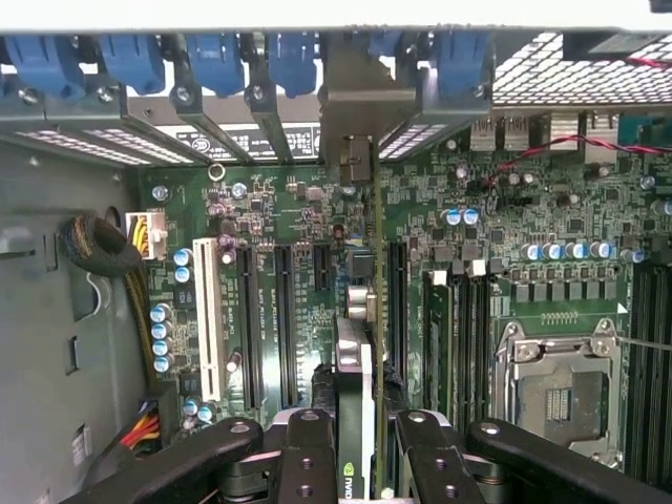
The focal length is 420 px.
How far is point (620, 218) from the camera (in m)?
0.233
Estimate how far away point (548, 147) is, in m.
0.200
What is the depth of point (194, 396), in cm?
22.8
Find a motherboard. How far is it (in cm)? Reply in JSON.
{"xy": [511, 280], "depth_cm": 23.3}
